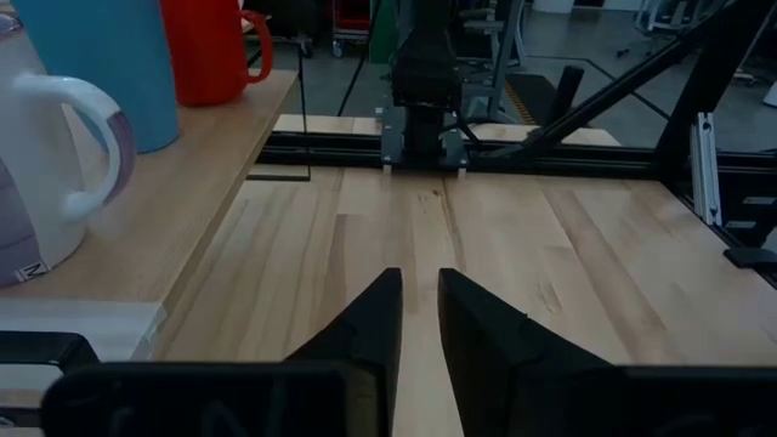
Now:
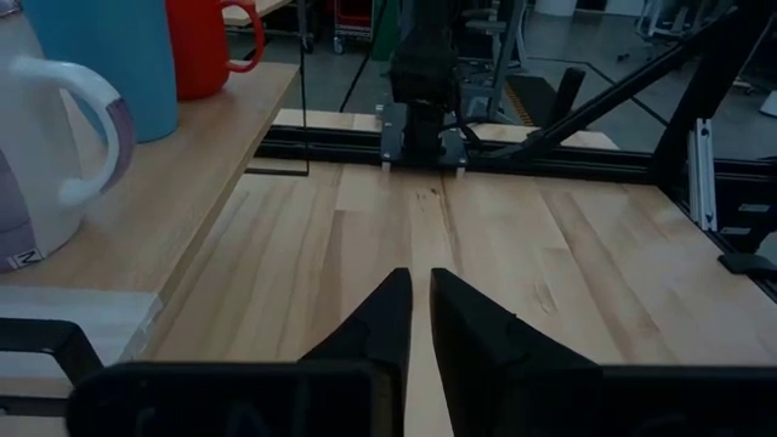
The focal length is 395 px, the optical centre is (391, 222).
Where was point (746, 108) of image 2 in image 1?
[748, 100]
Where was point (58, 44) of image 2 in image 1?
[59, 58]
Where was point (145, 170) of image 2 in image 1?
[147, 180]
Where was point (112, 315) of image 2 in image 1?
[117, 325]
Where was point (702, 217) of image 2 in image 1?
[706, 212]
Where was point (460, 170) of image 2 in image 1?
[462, 171]
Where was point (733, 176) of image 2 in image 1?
[737, 169]
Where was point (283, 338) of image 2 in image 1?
[287, 344]
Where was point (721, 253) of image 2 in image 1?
[727, 247]
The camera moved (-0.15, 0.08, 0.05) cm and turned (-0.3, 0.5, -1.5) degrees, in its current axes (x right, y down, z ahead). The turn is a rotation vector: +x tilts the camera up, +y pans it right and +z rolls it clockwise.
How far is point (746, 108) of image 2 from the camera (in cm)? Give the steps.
Match in image 1: (748, 100)
Lens distortion: small
With the camera's turn undone = (748, 100) rotated by (0.3, -0.5, 1.5) degrees = (745, 108)
Disparity in x = 745 - 746 = -1 px, too small to triangulate
Estimated depth ≈ 331.6 cm
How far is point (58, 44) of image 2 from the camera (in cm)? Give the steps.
Match in image 1: (59, 58)
Lens distortion: small
With the camera's turn undone = (59, 58) rotated by (0.3, -0.5, 1.5) degrees = (57, 46)
Disparity in y = 46 - 44 = 2 px, too small to triangulate
Estimated depth ≈ 22.8 cm
